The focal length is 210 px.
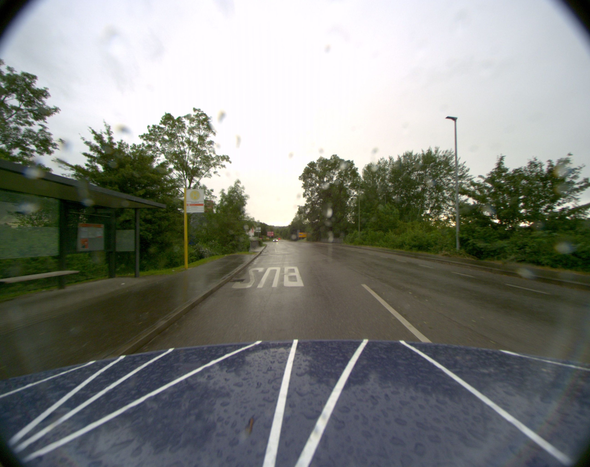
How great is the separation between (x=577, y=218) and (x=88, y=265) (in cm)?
2266

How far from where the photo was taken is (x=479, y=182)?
1226 cm

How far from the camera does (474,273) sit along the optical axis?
866 cm

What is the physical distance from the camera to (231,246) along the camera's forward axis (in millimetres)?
17668

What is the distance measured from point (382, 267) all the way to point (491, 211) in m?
7.29

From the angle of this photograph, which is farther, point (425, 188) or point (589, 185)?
point (425, 188)

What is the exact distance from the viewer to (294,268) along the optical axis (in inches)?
418

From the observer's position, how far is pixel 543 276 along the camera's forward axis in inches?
288

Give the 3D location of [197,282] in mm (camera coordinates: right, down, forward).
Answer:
(-3297, 1549, 6947)

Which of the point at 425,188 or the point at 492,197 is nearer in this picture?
the point at 492,197

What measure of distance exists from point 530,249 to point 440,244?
16.5 ft

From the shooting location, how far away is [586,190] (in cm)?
1042

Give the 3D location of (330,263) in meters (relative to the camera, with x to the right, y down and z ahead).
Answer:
(2.01, 1.61, 12.17)

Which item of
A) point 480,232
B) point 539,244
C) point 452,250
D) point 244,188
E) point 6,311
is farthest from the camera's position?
point 244,188

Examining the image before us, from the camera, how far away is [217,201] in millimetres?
24245

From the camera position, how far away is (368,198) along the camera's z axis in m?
45.3

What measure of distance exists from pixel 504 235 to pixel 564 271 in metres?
3.53

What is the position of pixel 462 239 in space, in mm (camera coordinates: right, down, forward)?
(9768, 206, 12143)

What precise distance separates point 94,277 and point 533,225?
20120mm

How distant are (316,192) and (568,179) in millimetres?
44206

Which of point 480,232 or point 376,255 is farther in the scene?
point 376,255

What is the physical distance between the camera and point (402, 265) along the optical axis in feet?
35.6

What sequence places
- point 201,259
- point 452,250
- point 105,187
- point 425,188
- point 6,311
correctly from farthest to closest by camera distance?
point 425,188
point 201,259
point 452,250
point 105,187
point 6,311
